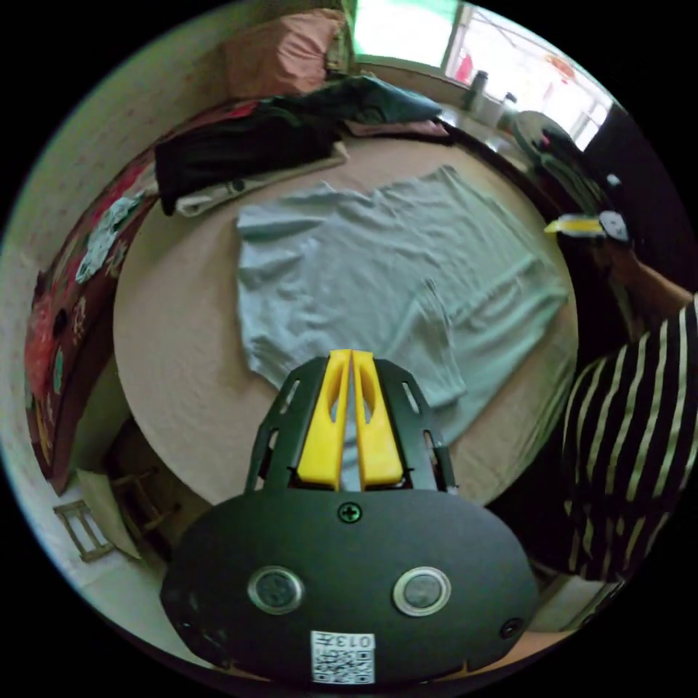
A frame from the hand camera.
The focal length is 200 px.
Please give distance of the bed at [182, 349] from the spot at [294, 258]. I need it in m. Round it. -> 0.18 m
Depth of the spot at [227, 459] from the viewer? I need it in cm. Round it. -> 18 cm
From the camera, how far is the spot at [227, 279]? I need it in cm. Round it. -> 23 cm
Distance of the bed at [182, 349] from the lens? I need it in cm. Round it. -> 20 cm
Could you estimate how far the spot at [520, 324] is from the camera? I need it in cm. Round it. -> 24 cm
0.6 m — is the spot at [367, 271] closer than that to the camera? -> yes
